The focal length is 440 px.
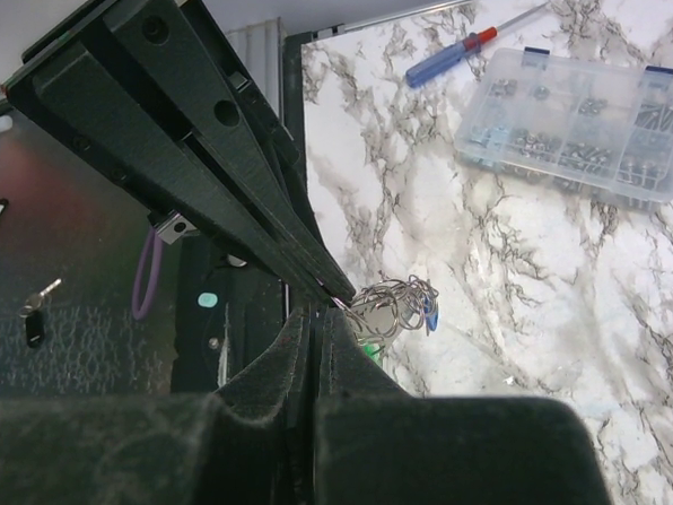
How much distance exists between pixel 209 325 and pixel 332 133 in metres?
0.269

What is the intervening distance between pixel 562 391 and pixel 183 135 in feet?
1.182

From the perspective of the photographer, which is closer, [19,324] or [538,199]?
[538,199]

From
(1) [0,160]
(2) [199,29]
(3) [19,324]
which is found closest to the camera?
(2) [199,29]

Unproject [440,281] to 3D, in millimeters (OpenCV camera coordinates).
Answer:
(103, 29, 434)

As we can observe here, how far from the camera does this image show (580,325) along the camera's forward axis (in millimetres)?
386

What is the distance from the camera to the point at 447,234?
454mm

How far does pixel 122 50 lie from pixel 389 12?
59.3 cm

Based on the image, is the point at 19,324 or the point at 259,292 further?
the point at 19,324

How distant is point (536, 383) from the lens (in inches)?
14.79

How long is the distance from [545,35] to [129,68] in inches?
21.14

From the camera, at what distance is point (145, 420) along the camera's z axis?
3.2 cm

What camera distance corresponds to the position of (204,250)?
1.692ft

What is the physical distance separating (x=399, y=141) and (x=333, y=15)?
0.889ft

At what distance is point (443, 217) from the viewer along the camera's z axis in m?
0.462

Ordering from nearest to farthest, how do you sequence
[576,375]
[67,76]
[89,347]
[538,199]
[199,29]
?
1. [67,76]
2. [199,29]
3. [576,375]
4. [538,199]
5. [89,347]

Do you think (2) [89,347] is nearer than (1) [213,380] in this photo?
No

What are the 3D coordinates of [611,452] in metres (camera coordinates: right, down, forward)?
(0.218, 0.159, 0.342)

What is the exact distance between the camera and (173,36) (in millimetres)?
139

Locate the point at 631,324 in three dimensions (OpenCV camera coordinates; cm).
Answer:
(25.6, 6.3, 37.7)

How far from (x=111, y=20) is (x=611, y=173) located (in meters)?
0.418

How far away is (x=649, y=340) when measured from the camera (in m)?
0.368

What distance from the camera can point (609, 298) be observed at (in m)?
0.390
